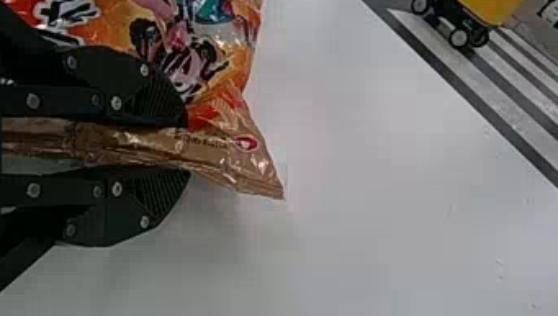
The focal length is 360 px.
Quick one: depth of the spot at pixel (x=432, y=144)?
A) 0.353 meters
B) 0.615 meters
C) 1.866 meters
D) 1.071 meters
A
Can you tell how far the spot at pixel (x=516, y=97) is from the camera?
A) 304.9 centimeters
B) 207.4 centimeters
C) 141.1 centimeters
A
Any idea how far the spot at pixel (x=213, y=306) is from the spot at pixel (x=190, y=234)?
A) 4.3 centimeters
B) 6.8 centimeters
A
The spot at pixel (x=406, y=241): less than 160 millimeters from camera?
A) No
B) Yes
A
